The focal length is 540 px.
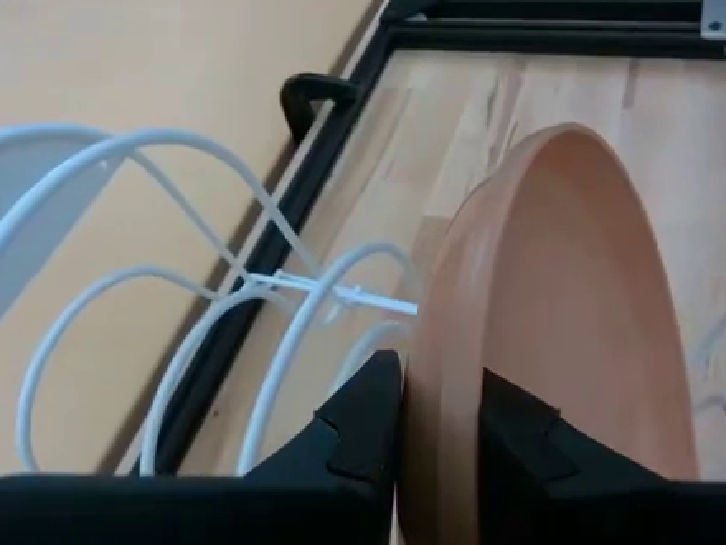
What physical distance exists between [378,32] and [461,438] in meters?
0.562

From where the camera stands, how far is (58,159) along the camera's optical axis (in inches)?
8.53

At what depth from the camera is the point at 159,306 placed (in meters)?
0.444

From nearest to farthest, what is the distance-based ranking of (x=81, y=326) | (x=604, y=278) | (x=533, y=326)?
(x=533, y=326) < (x=604, y=278) < (x=81, y=326)

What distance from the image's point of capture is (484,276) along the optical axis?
0.291 feet

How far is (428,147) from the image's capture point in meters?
0.478

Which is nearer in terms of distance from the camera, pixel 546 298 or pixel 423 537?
pixel 423 537

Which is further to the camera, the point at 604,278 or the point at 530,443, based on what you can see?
the point at 604,278

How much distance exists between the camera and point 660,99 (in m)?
0.451

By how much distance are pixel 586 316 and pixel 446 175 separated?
0.976 ft

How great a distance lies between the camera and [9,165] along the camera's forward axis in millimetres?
200

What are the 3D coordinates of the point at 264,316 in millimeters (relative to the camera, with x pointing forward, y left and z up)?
(411, 75, -34)

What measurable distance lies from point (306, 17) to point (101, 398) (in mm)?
503

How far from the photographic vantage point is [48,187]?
0.157m

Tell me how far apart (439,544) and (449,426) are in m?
0.017

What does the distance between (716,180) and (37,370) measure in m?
0.455

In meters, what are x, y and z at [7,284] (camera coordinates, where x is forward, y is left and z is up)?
(0.207, 0.137, -0.005)

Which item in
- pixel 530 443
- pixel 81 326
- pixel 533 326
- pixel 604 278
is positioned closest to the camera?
pixel 530 443

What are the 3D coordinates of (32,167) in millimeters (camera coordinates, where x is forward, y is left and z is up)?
(208, 128, 40)

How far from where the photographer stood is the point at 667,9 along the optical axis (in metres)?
0.493

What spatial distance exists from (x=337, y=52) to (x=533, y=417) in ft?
1.965

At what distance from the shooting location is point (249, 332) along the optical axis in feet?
1.330
